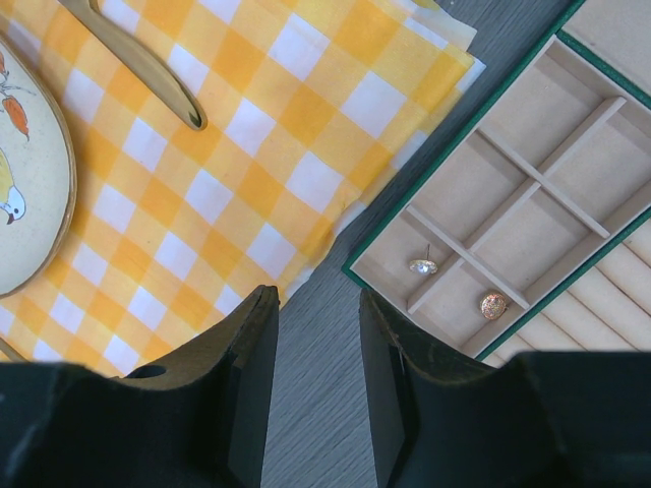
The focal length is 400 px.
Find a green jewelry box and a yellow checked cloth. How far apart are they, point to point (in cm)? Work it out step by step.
Green jewelry box: at (541, 185), depth ≈ 19.0 cm
Yellow checked cloth: at (321, 94), depth ≈ 21.0 cm
Offset in the image plane ≈ 11.7 cm
Depth offset = 21.0 − 19.0 = 2.0 cm
Straight-line distance = √(offset in the image plane² + depth offset²) = √(11.7² + 2.0²) = 11.9 cm
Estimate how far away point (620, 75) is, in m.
0.17
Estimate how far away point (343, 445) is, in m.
0.27
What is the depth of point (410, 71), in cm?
19.4
